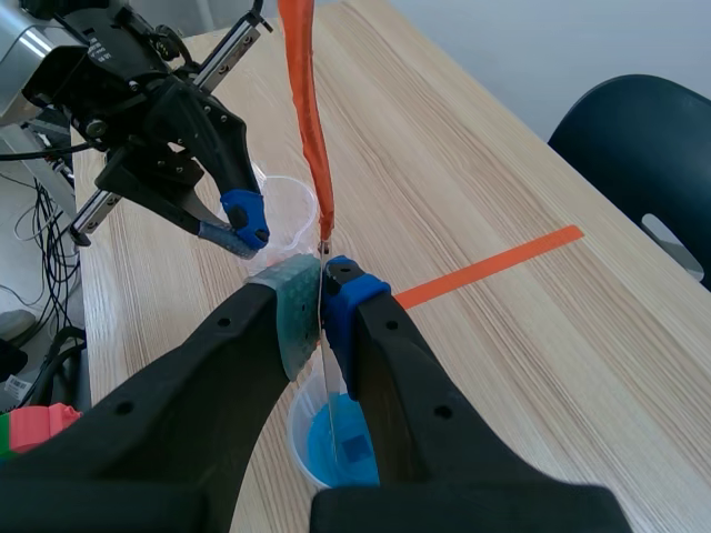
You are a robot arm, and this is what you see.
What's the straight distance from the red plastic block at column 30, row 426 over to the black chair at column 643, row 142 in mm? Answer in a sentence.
The real-world distance between the red plastic block at column 30, row 426 and the black chair at column 643, row 142 is approximately 713 mm.
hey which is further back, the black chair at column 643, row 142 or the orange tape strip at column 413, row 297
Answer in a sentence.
Of the pair the black chair at column 643, row 142 and the orange tape strip at column 413, row 297, the one farther out is the black chair.
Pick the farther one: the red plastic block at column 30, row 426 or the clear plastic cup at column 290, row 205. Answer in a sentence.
Of the red plastic block at column 30, row 426 and the clear plastic cup at column 290, row 205, the more remote from the camera is the clear plastic cup.
